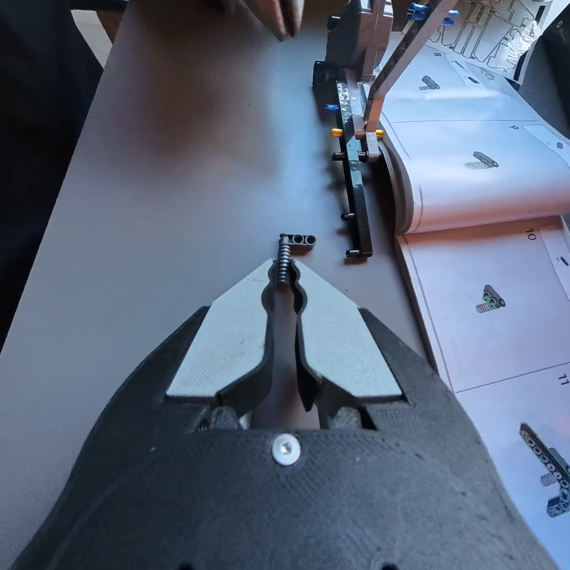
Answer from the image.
Question: I want to know how far the surface at 568,472 is from the surface at 137,321.
Answer: 262 millimeters

Question: What is the true 3D distance from the surface at 400,440 to the surface at 224,336?
Answer: 58 millimeters

Question: What is the distance between the camera and the surface at 380,91?
Answer: 143 millimeters

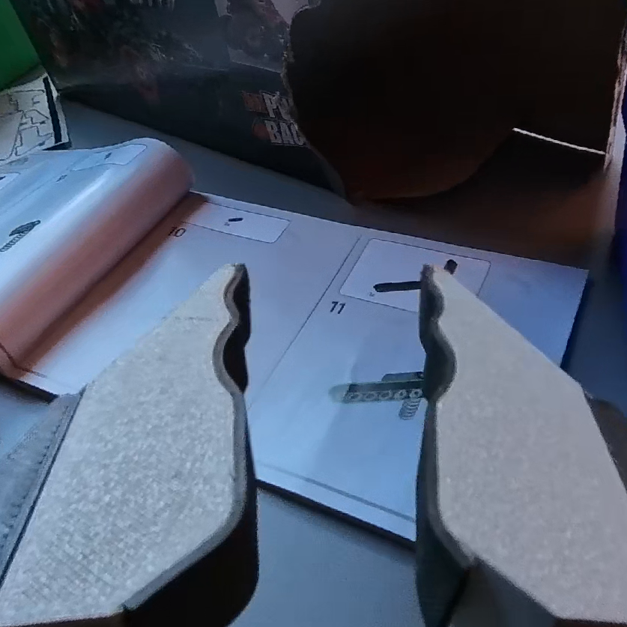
Question: I want to know how far the surface at 119,462 is from the surface at 413,167.
Answer: 235 millimeters

Question: What is the true 3D distance from the surface at 581,494 to the surface at 390,338?
Answer: 152 millimeters

Question: What is the distance between the camera and the surface at 421,58?
Answer: 251 millimeters

